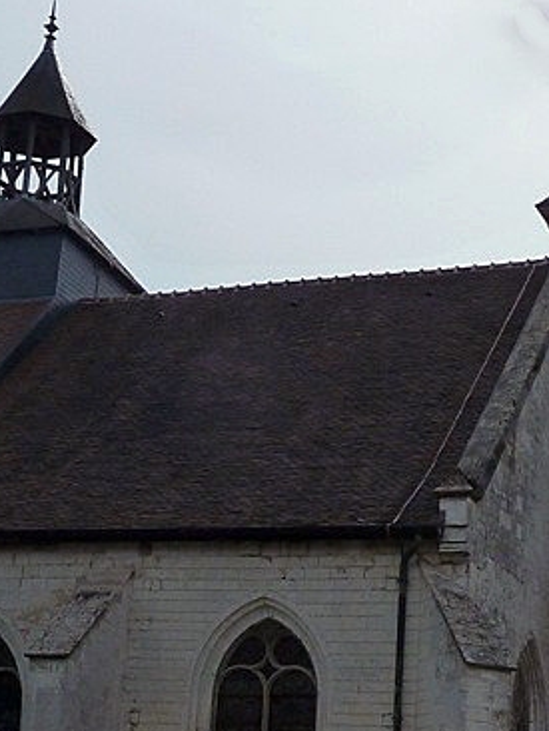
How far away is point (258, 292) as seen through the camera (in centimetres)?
2641

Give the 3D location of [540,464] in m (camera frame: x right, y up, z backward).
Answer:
(3.46, -1.29, -21.64)

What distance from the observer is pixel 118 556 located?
2045cm

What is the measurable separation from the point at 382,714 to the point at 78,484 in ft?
17.6

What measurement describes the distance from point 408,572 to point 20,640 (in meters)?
4.99

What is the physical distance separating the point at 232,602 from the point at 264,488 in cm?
154

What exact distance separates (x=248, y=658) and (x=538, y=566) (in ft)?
13.2

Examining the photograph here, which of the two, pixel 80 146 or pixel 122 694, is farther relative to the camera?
pixel 80 146

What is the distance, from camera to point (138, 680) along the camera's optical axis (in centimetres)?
2004

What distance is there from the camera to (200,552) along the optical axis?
2013 cm

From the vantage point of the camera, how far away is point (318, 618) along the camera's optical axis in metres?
19.3

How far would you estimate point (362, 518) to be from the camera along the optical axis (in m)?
19.3

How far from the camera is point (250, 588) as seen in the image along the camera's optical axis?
778 inches

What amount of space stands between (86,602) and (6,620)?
55.8 inches

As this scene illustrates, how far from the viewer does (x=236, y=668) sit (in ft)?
65.3

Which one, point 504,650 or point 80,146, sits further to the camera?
point 80,146

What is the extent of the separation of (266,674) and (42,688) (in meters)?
2.65

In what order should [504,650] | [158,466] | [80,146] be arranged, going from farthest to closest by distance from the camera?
1. [80,146]
2. [158,466]
3. [504,650]

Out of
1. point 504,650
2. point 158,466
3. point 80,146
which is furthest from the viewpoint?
point 80,146

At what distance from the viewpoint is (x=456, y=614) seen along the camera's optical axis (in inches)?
716

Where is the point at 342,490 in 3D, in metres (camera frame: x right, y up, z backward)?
(0.82, -1.50, -20.07)

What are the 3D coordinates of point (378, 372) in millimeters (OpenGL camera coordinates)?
(1431, -97, -22933)

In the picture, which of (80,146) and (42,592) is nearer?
(42,592)
